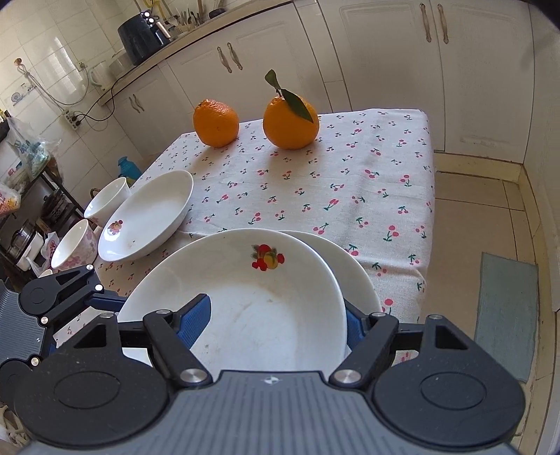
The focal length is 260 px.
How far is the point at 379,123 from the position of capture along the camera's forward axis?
33.1 centimetres

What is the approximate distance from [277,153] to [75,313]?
328mm

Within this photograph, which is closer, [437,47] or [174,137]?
[437,47]

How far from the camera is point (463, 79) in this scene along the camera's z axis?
0.571m

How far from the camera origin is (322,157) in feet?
1.067

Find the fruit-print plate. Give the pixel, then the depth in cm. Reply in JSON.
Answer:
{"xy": [252, 308], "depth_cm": 16.3}

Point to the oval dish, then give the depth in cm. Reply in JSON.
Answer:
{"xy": [151, 217], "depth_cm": 39.1}

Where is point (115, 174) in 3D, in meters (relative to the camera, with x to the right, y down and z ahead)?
(-1.189, -0.499, 1.697)

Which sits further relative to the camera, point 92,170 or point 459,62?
point 92,170

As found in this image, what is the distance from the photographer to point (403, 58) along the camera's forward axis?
0.641 m

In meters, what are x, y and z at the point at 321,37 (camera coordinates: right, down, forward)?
(0.179, -0.721, 0.713)

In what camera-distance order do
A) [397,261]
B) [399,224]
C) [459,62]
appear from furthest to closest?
[459,62]
[399,224]
[397,261]

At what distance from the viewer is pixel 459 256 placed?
0.682 m

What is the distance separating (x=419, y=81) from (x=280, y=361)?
972mm

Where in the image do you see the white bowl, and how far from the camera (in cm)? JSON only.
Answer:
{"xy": [107, 205], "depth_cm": 37.8}

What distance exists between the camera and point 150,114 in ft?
4.658

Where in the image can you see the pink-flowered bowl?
[75, 245]

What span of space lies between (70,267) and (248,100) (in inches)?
41.26

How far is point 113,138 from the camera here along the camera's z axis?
1.613m

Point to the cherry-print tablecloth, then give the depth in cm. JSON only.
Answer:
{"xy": [350, 168], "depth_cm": 29.2}

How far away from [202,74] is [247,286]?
1.244m

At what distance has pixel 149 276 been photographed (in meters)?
0.185
